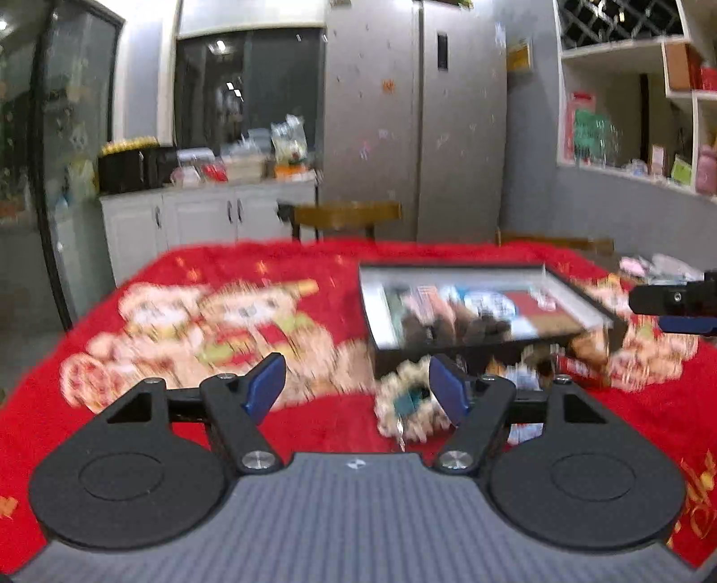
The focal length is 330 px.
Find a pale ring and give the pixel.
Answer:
[405,408]

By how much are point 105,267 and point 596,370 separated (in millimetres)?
2519

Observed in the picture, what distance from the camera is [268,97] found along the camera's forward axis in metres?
1.955

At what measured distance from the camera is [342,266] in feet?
1.876

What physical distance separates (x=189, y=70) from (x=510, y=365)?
2542 mm

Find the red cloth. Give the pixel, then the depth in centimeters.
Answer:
(313, 421), 24.8 centimeters

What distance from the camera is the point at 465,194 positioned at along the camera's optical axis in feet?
5.146

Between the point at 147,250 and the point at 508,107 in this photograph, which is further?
the point at 147,250

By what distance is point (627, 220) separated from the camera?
908mm

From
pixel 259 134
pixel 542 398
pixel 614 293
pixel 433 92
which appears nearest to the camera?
pixel 542 398

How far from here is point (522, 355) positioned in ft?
0.961

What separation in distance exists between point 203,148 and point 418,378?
2301 millimetres

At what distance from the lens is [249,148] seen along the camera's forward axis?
1743 mm

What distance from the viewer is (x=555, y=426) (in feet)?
0.210

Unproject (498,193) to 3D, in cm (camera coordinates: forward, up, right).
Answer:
(159.4, 45.8, 72.0)

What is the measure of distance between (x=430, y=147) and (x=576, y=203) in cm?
71.2

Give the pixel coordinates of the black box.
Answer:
(488, 309)

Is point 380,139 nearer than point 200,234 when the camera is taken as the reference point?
Yes

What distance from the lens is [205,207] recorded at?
1722 millimetres

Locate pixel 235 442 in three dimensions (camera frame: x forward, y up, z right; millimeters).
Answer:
(64, -35, -27)
